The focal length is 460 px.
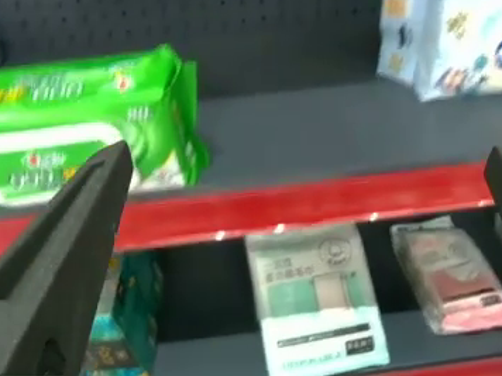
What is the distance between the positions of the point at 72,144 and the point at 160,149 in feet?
0.204

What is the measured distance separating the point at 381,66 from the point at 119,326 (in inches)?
18.12

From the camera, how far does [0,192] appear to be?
0.385 m

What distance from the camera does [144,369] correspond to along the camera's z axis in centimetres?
69.9

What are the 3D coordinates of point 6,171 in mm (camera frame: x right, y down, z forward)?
(-188, -13, 365)

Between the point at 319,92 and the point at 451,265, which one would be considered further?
the point at 451,265

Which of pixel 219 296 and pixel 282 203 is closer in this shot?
pixel 282 203

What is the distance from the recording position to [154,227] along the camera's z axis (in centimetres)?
40.4

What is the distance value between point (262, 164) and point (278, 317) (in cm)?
34.4

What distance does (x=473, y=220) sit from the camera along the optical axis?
87.2cm

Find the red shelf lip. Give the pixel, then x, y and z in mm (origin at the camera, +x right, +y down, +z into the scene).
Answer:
(292, 207), at (37, 17, 400)

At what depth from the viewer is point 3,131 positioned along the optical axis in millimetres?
340

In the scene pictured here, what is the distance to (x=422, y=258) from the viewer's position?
0.773 meters

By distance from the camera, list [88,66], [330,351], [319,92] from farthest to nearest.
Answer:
[330,351] > [319,92] > [88,66]

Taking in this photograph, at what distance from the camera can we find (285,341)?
671mm

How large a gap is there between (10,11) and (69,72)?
0.339 meters

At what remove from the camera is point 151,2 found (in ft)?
1.999

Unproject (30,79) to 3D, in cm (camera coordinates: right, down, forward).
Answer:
(-16.9, -8.4, 36.2)
